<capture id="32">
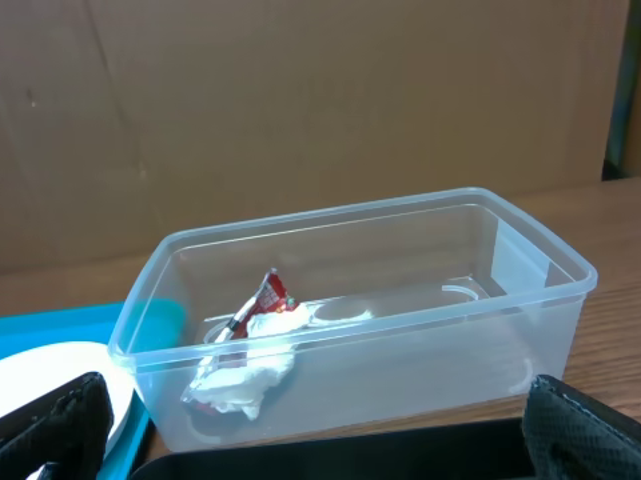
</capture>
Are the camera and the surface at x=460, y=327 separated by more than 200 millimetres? Yes.
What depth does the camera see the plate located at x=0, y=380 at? Roughly 368 millimetres.
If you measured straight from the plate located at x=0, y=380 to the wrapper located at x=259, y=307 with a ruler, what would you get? Roughly 233 millimetres.
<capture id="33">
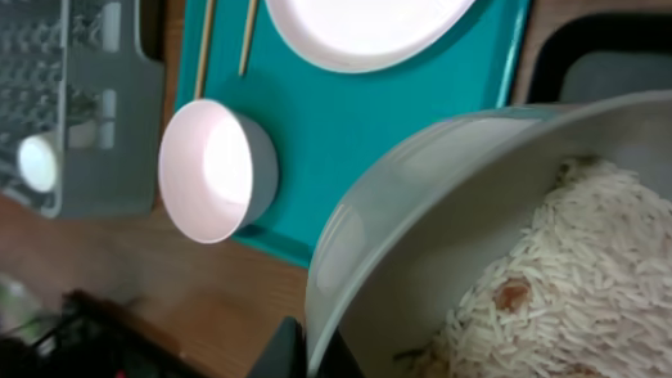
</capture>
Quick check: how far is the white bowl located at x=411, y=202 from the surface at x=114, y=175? Roughly 414 millimetres.
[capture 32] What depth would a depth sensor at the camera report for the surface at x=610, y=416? Roughly 73 millimetres.
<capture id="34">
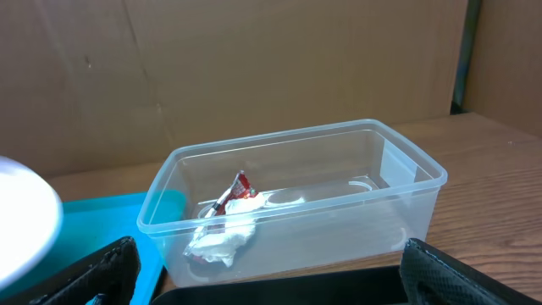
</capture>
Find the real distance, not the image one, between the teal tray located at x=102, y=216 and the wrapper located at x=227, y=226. Roughly 303 millimetres.
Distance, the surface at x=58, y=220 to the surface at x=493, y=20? Roughly 813 millimetres.
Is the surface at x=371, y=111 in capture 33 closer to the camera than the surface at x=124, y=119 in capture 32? Yes.
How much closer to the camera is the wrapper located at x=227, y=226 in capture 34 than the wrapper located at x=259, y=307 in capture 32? 118 millimetres.
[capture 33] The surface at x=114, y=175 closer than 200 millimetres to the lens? No.
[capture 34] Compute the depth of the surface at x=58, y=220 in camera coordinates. Roughly 313 millimetres.
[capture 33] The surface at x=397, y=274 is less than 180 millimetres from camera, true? Yes.
